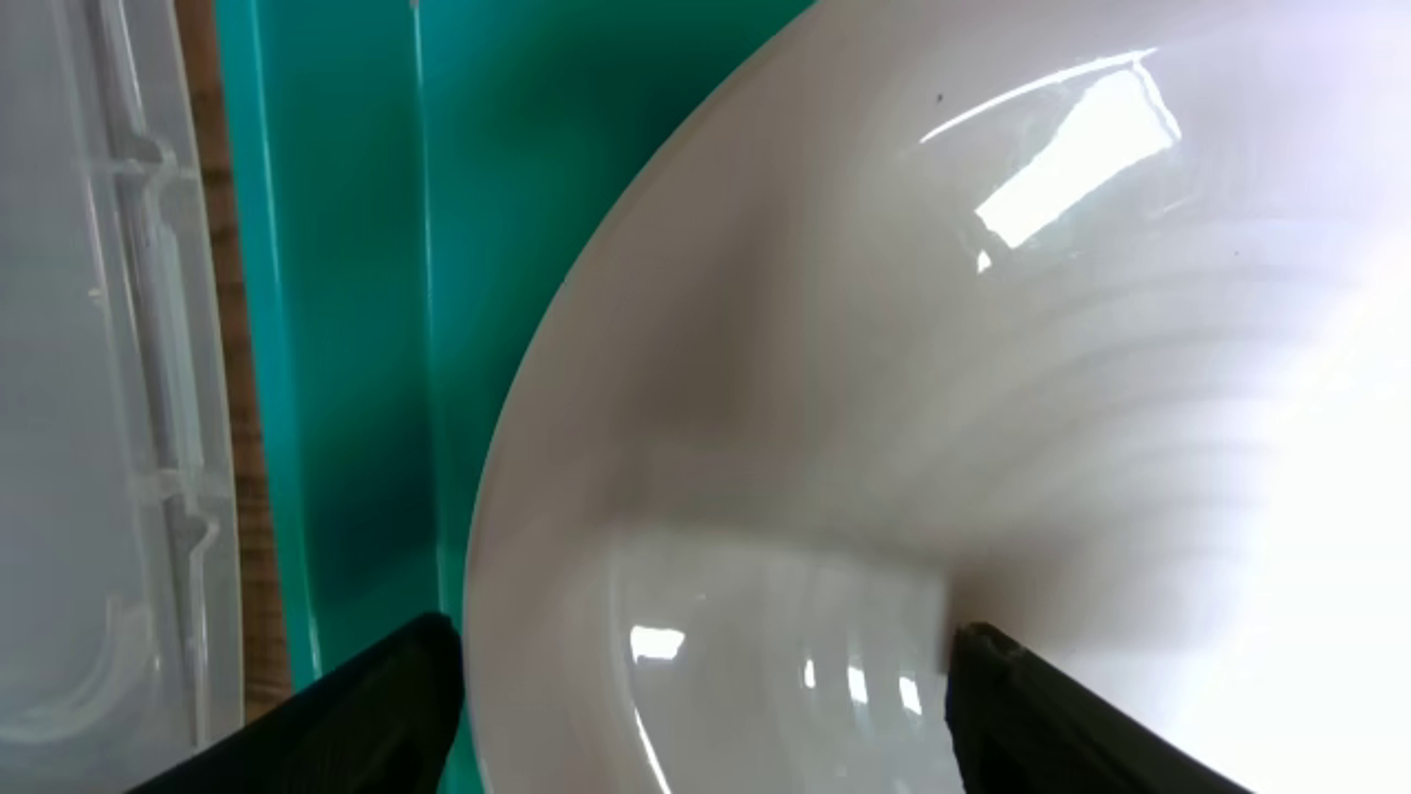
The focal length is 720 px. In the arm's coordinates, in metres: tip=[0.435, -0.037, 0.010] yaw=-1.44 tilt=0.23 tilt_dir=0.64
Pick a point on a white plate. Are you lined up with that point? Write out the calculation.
White plate: pixel (966, 365)
Spot straight below the gripper: (702, 635)
Offset right in the picture ≈ 0.031 m
Offset up in the picture ≈ 0.039 m
Picture right, in the arm's axes = (cos(yaw), sin(yaw)) = (cos(-1.44), sin(-1.44)) = (0.130, -0.991)
Picture up, in the arm's axes = (-sin(yaw), cos(yaw)) = (0.991, 0.130)
Move = offset right × picture right + offset up × picture up = 0.031 × (0.130, -0.991) + 0.039 × (0.991, 0.130) = (0.043, -0.026) m
New position = tip + move = (0.435, -0.037) + (0.043, -0.026) = (0.478, -0.063) m
Distance to move = √(0.043² + (-0.026)²) = 0.050 m
Lined up (within 0.02 m)? 0.050 ≥ 0.02, so no
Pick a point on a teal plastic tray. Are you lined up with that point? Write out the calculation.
Teal plastic tray: pixel (453, 122)
Spot straight below the gripper: (702, 635)
Offset right in the picture ≈ -0.034 m
Offset up in the picture ≈ 0.068 m
Picture right, in the arm's axes = (cos(yaw), sin(yaw)) = (cos(-1.44), sin(-1.44)) = (0.130, -0.991)
Picture up, in the arm's axes = (-sin(yaw), cos(yaw)) = (0.991, 0.130)
Move = offset right × picture right + offset up × picture up = -0.034 × (0.130, -0.991) + 0.068 × (0.991, 0.130) = (0.063, 0.043) m
New position = tip + move = (0.435, -0.037) + (0.063, 0.043) = (0.498, 0.006) m
Distance to move = √(0.063² + 0.043²) = 0.076 m
Lined up (within 0.02 m)? 0.076 ≥ 0.02, so no
